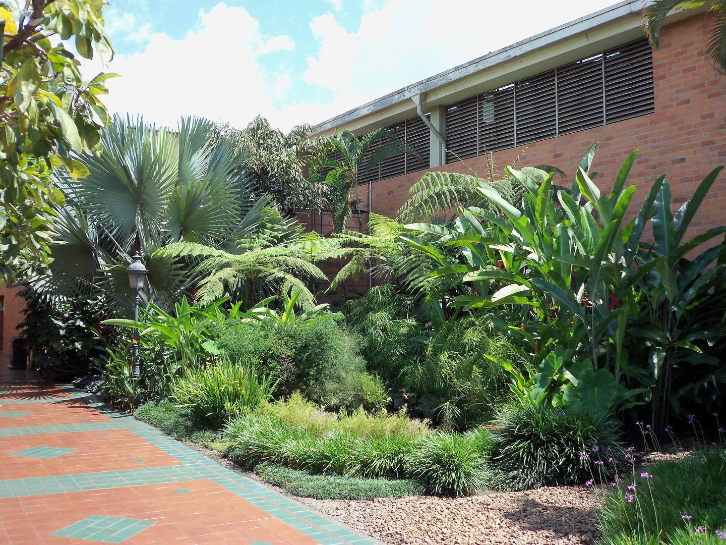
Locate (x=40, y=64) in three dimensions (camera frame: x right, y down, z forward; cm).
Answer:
(-162, -104, 312)

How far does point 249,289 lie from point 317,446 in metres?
6.23

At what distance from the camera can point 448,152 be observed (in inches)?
545

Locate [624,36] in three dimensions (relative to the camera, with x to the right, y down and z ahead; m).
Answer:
(4.43, -4.00, 10.55)

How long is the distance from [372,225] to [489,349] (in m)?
4.88

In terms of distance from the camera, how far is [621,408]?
6.27 meters

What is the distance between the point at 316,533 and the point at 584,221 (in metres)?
4.23

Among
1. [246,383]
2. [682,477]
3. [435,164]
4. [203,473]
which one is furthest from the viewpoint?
[435,164]

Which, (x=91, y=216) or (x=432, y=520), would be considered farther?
(x=91, y=216)

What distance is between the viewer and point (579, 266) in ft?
21.4

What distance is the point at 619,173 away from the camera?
672cm

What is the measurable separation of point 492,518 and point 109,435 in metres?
5.60

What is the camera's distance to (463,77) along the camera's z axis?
12.8 meters

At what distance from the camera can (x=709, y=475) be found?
450cm

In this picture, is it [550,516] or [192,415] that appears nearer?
[550,516]

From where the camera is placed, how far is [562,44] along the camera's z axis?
11.2m

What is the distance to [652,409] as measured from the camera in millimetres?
6613

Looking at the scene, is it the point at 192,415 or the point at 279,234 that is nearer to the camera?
the point at 192,415

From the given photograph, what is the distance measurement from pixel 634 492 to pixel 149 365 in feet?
26.8

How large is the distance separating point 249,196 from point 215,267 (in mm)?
3000

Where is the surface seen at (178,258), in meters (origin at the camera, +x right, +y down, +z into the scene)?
(-3.47, -0.27, 11.71)

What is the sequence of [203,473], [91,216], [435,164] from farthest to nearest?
[435,164] → [91,216] → [203,473]

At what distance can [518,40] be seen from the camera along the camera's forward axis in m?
11.7
